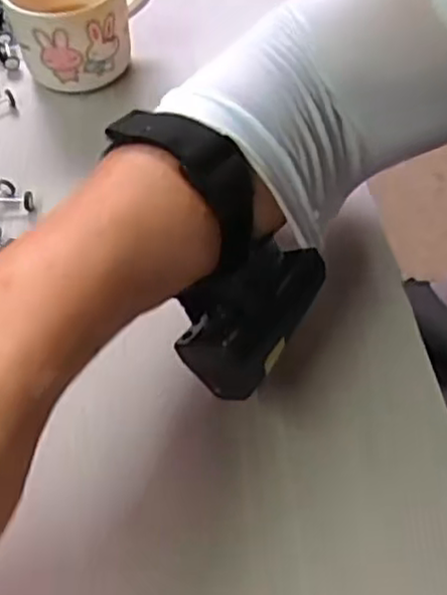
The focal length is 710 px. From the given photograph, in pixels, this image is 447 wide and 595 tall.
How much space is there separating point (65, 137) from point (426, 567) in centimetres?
31.1

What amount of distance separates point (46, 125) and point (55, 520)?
0.811 ft

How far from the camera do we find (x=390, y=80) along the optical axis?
0.919 ft

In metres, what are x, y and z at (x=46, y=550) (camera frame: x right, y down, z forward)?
(-0.068, 0.096, 0.292)

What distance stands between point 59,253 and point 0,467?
2.65 inches

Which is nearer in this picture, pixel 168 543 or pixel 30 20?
pixel 168 543

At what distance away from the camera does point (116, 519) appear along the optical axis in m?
0.30

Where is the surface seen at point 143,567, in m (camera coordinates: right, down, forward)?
(-0.031, 0.103, 0.293)

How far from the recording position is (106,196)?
0.817 ft

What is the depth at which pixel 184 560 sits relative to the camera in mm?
295

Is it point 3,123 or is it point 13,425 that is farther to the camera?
point 3,123

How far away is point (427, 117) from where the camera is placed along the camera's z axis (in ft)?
0.95

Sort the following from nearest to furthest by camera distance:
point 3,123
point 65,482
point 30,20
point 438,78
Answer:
point 438,78
point 65,482
point 30,20
point 3,123

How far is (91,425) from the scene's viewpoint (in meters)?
0.31

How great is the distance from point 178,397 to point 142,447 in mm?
25

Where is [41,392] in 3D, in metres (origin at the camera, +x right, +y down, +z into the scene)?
(-0.054, 0.028, 0.219)

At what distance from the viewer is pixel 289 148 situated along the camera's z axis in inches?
11.32

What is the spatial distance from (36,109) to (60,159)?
3.7cm

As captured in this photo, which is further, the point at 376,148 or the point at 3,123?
the point at 3,123

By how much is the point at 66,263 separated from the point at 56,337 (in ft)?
0.08

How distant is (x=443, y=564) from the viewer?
0.981 ft

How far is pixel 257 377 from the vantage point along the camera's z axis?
0.29 meters

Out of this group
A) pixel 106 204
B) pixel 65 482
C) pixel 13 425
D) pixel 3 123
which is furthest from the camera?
pixel 3 123
